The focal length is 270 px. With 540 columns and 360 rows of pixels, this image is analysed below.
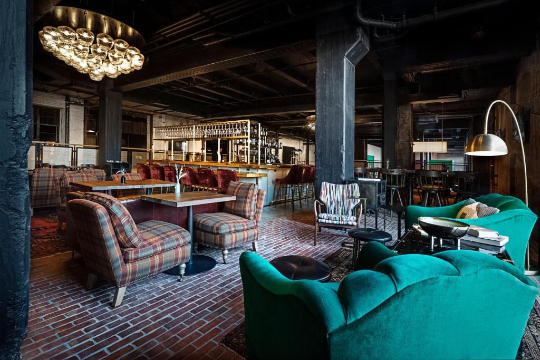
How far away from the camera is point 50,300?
2482 millimetres

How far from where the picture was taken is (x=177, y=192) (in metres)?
3.67

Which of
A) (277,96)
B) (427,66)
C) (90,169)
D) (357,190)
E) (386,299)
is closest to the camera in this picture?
(386,299)

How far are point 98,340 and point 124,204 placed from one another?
174 centimetres

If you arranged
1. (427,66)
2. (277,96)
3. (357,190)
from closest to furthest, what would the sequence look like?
(357,190) → (427,66) → (277,96)

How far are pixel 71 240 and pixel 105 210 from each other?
1.62 metres

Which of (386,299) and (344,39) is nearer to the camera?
(386,299)

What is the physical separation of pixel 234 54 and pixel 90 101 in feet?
30.9

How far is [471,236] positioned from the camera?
7.09 ft

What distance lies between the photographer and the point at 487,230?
2.18 meters

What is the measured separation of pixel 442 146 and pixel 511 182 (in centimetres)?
446

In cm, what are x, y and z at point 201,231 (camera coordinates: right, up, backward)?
(-93, -70, -363)

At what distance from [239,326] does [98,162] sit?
950cm

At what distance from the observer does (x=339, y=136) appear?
5223mm

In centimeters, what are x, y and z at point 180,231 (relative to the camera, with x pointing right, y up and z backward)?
(-101, -58, -301)

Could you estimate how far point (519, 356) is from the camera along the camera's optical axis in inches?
63.5

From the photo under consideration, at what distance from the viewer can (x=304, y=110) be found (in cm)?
1104

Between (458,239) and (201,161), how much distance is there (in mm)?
8624

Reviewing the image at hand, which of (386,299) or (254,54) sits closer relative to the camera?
(386,299)

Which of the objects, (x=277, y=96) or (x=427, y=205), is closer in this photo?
(x=427, y=205)

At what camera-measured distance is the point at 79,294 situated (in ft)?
8.59

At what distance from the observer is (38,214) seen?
5938 millimetres

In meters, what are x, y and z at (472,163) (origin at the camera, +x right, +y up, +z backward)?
(8.81, 0.71, -11.62)
